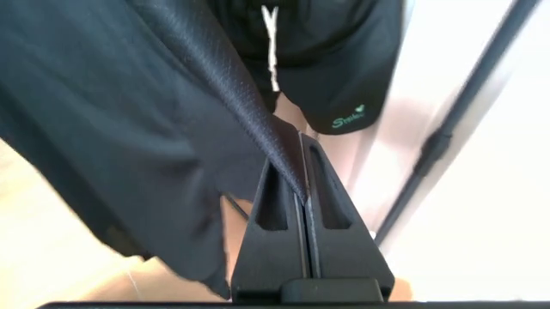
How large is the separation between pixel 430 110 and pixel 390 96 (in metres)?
0.105

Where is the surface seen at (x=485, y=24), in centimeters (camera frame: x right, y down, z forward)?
(38.6, -23.4, 48.5)

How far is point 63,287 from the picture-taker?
3.422ft

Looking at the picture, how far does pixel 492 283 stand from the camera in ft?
2.416

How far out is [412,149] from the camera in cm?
76.2

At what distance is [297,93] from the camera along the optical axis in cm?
65.1

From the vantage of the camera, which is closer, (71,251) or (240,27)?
(240,27)

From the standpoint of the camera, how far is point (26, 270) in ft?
3.547

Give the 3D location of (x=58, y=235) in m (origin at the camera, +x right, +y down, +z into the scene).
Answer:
(-0.922, 0.352, 1.179)

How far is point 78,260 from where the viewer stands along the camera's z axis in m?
1.109

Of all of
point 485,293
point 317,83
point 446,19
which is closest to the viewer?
point 446,19

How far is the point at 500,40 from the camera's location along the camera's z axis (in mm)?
282

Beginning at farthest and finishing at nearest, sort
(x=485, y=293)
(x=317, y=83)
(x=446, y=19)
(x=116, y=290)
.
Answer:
(x=116, y=290) > (x=485, y=293) > (x=317, y=83) > (x=446, y=19)

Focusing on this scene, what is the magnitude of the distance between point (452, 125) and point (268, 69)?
1.212 feet

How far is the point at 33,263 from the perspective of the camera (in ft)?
3.605

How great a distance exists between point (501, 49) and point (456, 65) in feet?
1.037

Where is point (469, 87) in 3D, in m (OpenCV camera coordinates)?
(0.241, -0.081, 0.329)

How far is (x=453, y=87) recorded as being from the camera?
0.597 metres

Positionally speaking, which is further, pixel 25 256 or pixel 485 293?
pixel 25 256

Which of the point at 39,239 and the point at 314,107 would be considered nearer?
the point at 314,107

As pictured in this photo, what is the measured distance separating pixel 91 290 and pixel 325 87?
1.125m

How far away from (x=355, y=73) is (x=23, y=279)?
140.2 centimetres

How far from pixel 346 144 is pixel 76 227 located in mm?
1199
